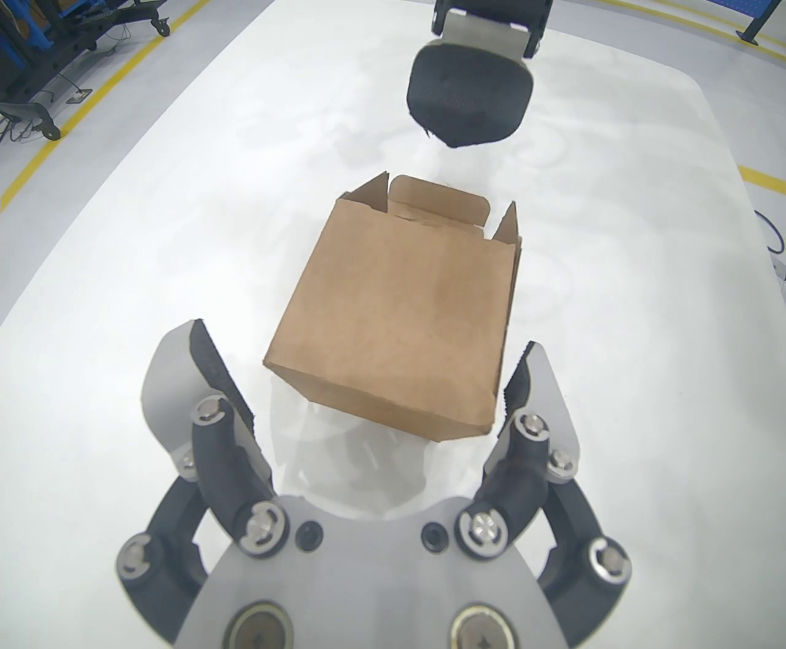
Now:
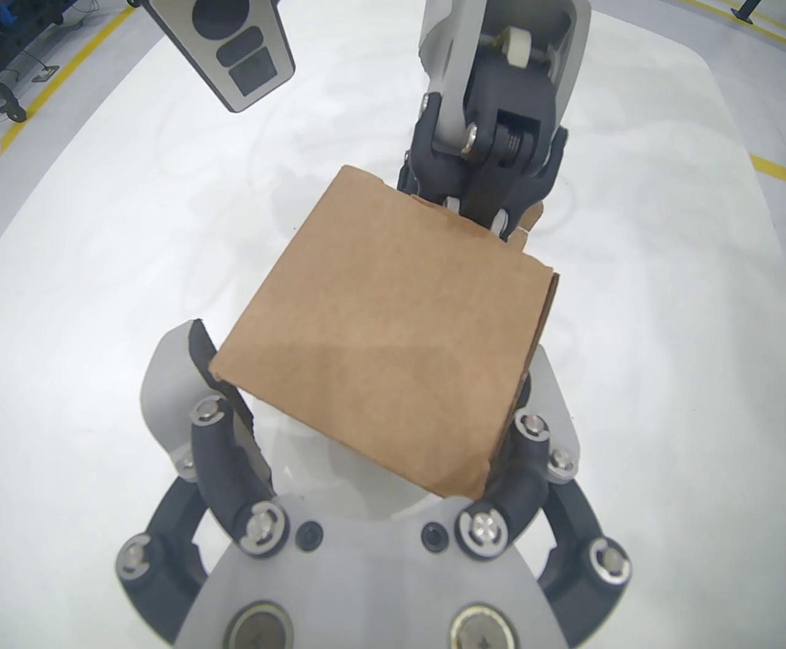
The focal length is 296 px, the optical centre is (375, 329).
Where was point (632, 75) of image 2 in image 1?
[623, 93]
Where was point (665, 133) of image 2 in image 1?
[653, 144]
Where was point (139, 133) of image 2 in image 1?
[184, 149]
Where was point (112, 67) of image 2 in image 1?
[142, 92]
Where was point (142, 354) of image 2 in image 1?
hidden
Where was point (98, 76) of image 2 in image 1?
[129, 100]
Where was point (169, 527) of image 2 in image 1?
on the gripper
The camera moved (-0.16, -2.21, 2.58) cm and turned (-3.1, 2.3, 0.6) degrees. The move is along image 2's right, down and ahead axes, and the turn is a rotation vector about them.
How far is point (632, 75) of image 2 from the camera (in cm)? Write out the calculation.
Match in image 1: (623, 93)
Lens distortion: too large to triangulate
Depth by eye ≈ 27.2 cm
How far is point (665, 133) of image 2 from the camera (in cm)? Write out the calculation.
Match in image 1: (653, 144)
Lens distortion: too large to triangulate
Depth by eye ≈ 24.6 cm
